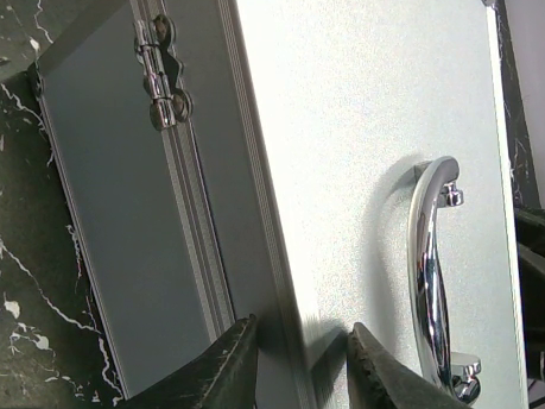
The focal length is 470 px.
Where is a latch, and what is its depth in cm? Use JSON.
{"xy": [169, 108], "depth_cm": 13.9}
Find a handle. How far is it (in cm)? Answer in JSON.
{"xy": [425, 302], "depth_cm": 15.2}
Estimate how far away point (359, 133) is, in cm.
14.5
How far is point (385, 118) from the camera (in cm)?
15.4
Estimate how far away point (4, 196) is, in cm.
21.6
